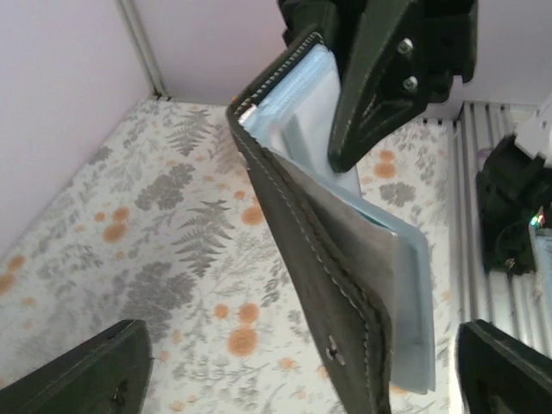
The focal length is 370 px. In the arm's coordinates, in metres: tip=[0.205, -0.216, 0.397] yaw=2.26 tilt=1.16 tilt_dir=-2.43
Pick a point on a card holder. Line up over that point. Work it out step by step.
Card holder: pixel (355, 254)
Going straight down, the gripper lands: below the image
Error right in the image ≈ 0.014 m
Error up in the image ≈ 0.012 m
Image right, in the arm's axes = (cos(yaw), sin(yaw)) = (cos(2.26), sin(2.26)) = (-0.636, 0.772)
Image up, in the arm's axes = (-sin(yaw), cos(yaw)) = (-0.772, -0.636)
Move = error right · image right + error up · image up = 0.014 · (-0.636, 0.772) + 0.012 · (-0.772, -0.636) = (-0.018, 0.003) m
Target = tip + move = (0.205, -0.216) + (-0.018, 0.003) = (0.187, -0.213) m
Length of the move = √((-0.018)² + 0.003²) = 0.018 m
Lined up to begin with (within 0.02 m)? 0.018 < 0.02, so yes
